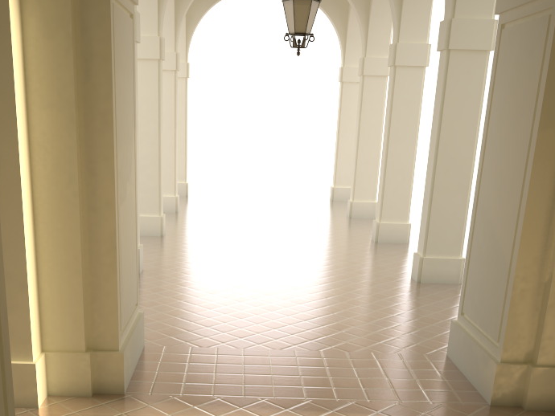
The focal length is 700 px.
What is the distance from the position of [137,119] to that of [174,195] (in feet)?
25.1

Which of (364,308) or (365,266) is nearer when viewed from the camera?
(364,308)

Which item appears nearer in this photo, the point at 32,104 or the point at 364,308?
the point at 32,104

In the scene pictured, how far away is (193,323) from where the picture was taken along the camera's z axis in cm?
893

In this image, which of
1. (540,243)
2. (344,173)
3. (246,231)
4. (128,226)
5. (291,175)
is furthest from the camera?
(291,175)

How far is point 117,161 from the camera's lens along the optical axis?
6413 millimetres

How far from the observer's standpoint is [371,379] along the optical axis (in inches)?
283

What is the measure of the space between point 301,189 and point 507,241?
1992cm

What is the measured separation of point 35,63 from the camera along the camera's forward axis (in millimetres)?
6008

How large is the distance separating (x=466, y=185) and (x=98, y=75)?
284 inches

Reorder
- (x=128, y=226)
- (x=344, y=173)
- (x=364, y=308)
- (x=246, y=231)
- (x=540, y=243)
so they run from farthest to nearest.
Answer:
(x=344, y=173) > (x=246, y=231) > (x=364, y=308) > (x=128, y=226) > (x=540, y=243)

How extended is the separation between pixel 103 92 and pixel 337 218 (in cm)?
1355

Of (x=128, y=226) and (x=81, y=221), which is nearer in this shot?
(x=81, y=221)

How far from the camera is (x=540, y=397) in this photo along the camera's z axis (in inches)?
259

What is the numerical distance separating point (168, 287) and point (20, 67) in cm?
545

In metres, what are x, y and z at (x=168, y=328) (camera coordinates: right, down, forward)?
(-1.36, 1.48, 8.67)

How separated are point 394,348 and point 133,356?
10.2ft

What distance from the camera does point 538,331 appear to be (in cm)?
662

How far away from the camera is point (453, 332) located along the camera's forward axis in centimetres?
797

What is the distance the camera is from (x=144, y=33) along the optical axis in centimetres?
1490

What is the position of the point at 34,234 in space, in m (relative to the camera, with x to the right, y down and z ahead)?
(-2.14, 0.22, 6.15)

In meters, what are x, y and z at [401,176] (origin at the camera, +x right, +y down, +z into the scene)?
(2.61, -0.62, 15.54)

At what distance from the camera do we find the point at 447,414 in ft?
20.9
